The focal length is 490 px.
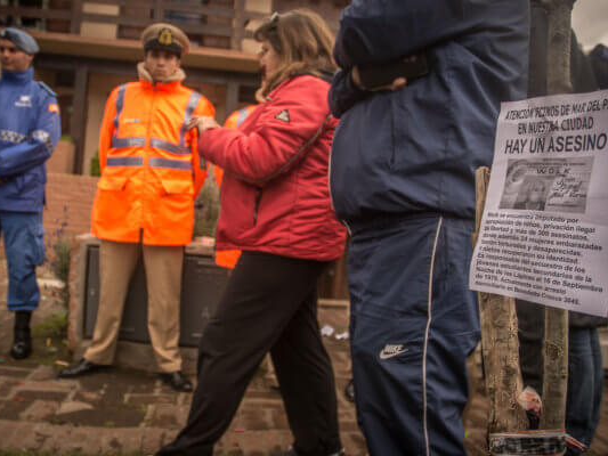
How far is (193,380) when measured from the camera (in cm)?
353

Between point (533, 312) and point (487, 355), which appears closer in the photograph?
point (487, 355)

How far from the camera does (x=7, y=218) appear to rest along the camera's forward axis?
3.59 meters

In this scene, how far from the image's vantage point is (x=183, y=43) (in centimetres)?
342

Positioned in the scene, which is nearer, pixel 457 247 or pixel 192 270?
pixel 457 247

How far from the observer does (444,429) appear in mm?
1248

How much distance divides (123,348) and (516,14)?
10.9 feet

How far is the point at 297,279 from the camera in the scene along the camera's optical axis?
203 centimetres

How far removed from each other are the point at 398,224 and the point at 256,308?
0.84 meters

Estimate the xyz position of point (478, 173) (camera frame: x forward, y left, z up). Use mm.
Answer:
(1057, -375, 116)

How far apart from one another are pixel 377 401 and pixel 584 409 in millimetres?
1168

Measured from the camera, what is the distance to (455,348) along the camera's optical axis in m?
1.28

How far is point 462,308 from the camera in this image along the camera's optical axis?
1294 millimetres

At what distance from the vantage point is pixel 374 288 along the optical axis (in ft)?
4.50

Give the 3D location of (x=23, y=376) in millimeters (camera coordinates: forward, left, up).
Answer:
(3252, 1892, -1003)

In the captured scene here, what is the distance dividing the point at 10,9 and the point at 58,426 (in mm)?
11357

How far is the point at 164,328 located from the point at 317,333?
1.51 meters

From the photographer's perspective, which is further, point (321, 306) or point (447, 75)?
point (321, 306)

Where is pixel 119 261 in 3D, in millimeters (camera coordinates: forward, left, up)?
(3358, 1281, -233)

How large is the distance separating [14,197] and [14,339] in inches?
42.9

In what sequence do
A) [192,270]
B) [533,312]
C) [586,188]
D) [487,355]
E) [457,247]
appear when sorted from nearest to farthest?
1. [586,188]
2. [487,355]
3. [457,247]
4. [533,312]
5. [192,270]

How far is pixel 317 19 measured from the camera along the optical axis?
2.15 meters

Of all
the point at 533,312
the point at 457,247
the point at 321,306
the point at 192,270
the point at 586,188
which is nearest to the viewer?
the point at 586,188
